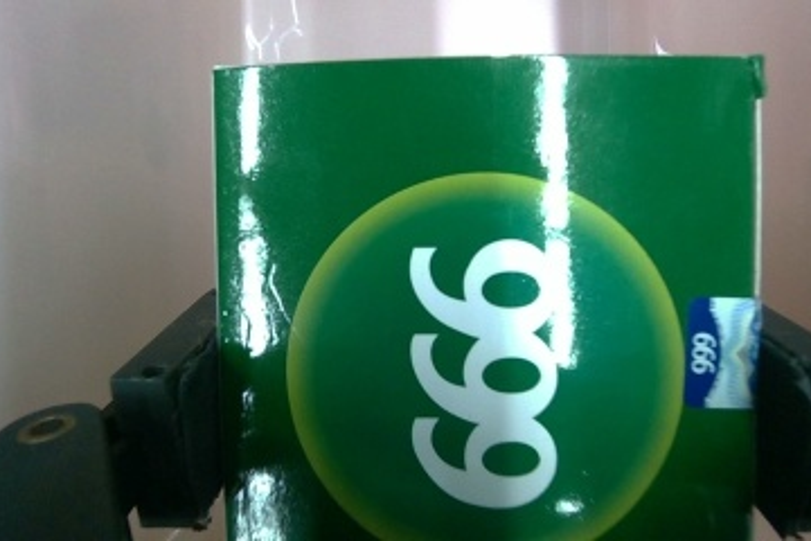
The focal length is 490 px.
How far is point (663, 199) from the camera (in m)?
0.067
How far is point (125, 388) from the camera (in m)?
0.063
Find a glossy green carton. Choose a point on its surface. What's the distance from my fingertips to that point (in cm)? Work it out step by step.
Where the fingertips would meet: at (461, 298), depth ≈ 11.2 cm
Glossy green carton: at (487, 210), depth ≈ 6.7 cm
Forward = object depth − fingertip depth = 6.7 − 11.2 = -4.5 cm
Right of the fingertips ≈ 0.0 cm
Down from the fingertips ≈ -1.5 cm
Total distance = √(forward² + right² + down²) = √((-4.5)² + 0.0² + (-1.5)²) = 4.7 cm
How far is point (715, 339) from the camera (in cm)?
6.8
